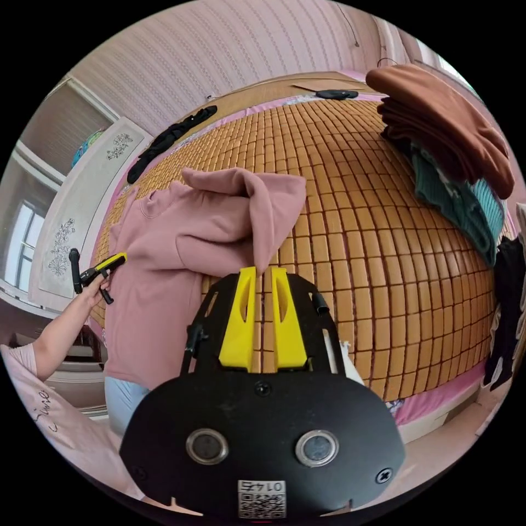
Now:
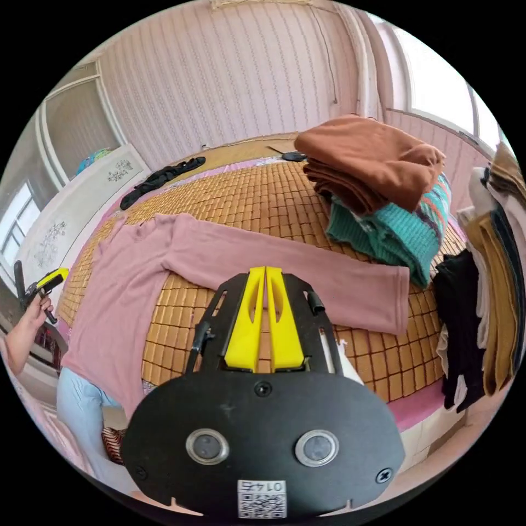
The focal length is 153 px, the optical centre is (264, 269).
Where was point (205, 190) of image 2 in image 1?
[229, 137]
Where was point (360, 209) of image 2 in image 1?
[458, 174]
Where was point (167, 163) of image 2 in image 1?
[170, 123]
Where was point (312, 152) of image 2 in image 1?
[398, 93]
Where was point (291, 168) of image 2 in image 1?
[335, 106]
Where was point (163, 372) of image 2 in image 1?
hidden
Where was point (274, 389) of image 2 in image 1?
on the gripper
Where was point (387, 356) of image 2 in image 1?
[463, 338]
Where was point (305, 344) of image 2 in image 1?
on the gripper
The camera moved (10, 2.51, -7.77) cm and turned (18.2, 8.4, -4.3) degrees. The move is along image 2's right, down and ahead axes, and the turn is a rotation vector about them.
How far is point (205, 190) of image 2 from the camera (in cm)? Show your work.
In image 1: (229, 137)
Lens distortion: too large to triangulate
Depth by eye ≈ 58.7 cm
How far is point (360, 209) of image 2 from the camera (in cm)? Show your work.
In image 1: (458, 174)
Lens distortion: too large to triangulate
Depth by eye ≈ 23.4 cm
